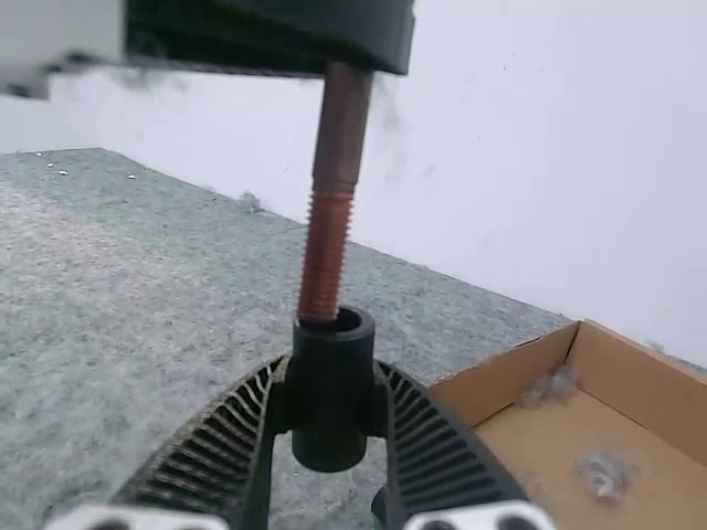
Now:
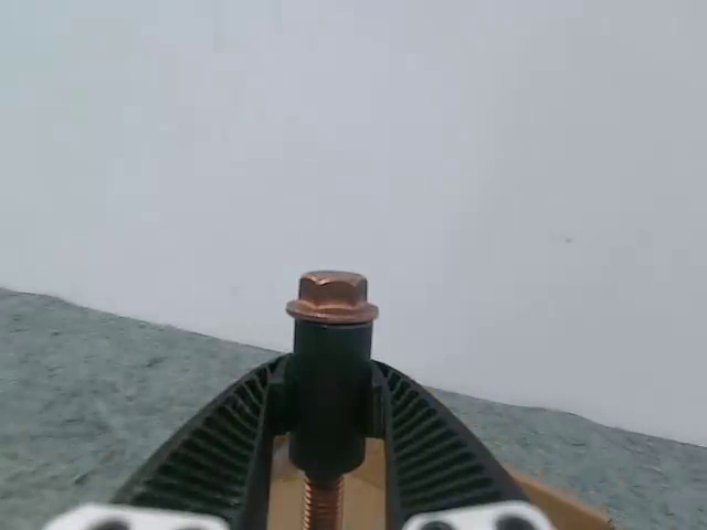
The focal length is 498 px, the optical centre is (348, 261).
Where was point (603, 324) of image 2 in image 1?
out of view
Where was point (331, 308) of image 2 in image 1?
moved
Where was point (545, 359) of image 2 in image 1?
out of view
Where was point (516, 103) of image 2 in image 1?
out of view
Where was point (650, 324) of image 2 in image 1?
out of view
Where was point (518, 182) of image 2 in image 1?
out of view
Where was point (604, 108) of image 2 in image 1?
out of view
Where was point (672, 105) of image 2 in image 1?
out of view
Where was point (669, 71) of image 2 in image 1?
out of view
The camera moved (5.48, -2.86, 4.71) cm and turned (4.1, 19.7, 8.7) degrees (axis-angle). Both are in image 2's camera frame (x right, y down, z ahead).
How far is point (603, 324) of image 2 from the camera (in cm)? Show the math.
Same point in image 1: out of view, so can't triangulate
Depth ≈ 42.1 cm
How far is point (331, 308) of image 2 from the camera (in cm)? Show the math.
Same point in image 1: it moved, so can't triangulate
Depth ≈ 11.2 cm
